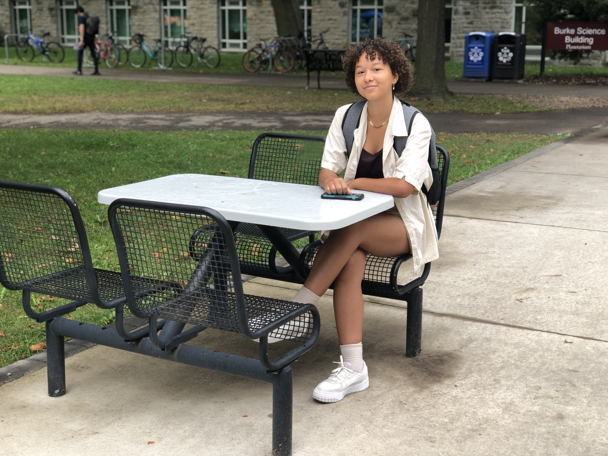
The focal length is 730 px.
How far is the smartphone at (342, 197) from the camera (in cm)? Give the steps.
Opposite edges: (321, 195), (363, 197)
Physical size across the view ≈ 18.4 cm
Size in pixels = sqrt((363 - 321)^2 + (197 - 195)^2) = 42 px
Depth = focal length * physical size / size in pixels = 730 * 18.4 / 42 = 319.8 cm
